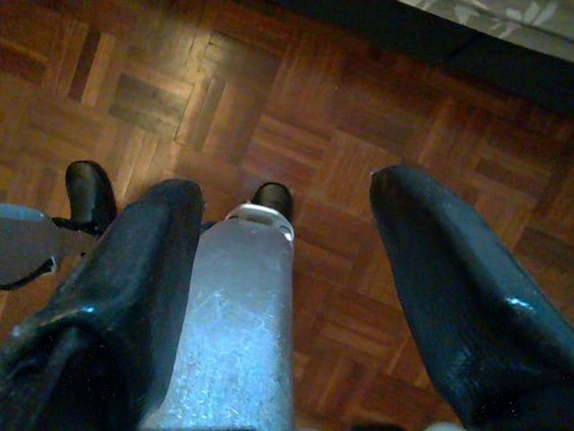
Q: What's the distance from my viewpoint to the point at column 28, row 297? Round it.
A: 70 centimeters
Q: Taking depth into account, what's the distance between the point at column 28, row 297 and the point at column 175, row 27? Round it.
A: 58 centimeters
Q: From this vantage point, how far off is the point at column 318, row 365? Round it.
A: 70 centimeters
